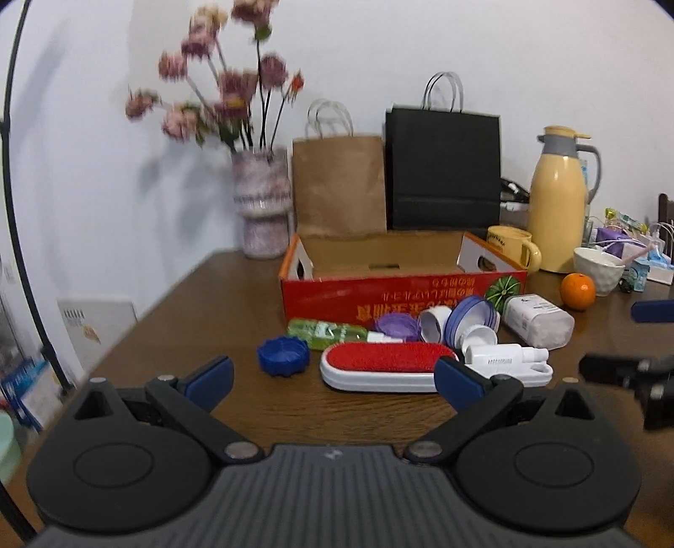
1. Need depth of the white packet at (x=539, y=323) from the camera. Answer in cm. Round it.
31cm.
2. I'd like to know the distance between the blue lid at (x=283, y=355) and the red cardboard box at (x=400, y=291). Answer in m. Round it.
0.16m.
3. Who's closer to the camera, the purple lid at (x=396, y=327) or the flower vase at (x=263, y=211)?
The purple lid.
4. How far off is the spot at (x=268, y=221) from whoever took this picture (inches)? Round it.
26in.
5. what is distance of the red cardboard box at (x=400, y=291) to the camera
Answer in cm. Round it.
38cm.
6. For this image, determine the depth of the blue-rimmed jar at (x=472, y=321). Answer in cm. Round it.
32cm.
